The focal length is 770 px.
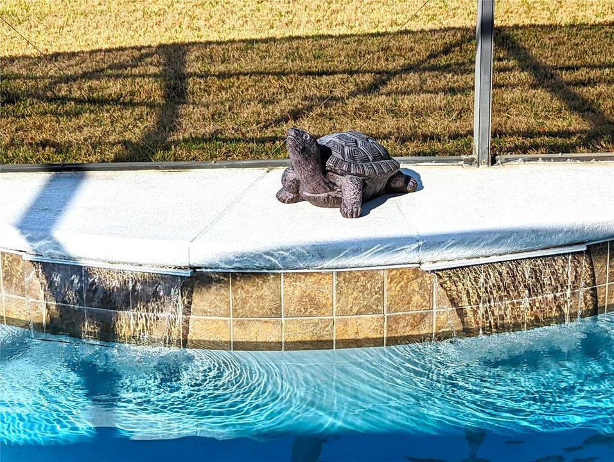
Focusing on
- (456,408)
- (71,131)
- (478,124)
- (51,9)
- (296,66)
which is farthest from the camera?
(51,9)

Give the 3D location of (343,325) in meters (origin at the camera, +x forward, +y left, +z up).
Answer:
(3.84, -0.18, -0.47)

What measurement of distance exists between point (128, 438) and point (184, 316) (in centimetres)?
74

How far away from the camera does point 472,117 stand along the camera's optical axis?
25.3 ft

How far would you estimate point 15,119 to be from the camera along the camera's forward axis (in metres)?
8.02

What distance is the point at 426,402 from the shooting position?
140 inches

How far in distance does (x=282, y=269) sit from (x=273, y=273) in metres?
0.05

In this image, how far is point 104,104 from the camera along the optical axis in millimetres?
8398

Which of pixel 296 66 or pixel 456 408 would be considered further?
pixel 296 66

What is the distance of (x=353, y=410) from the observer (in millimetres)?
3518

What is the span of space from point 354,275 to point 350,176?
2.41ft

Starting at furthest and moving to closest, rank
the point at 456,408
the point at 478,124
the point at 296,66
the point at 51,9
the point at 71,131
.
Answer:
1. the point at 51,9
2. the point at 296,66
3. the point at 71,131
4. the point at 478,124
5. the point at 456,408

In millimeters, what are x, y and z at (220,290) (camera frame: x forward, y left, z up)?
(3799, 426, -293)

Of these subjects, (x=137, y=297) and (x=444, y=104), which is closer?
(x=137, y=297)

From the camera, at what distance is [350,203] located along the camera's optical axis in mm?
4230

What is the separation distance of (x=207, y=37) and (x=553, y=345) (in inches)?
322

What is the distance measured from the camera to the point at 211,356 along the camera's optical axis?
389cm

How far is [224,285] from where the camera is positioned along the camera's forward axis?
12.4ft

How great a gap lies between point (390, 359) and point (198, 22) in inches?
349

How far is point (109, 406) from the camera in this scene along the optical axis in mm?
3562

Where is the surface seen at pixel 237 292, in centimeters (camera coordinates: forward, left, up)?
(379, 34, -30)

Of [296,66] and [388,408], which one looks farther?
[296,66]

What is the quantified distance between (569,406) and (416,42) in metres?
7.21
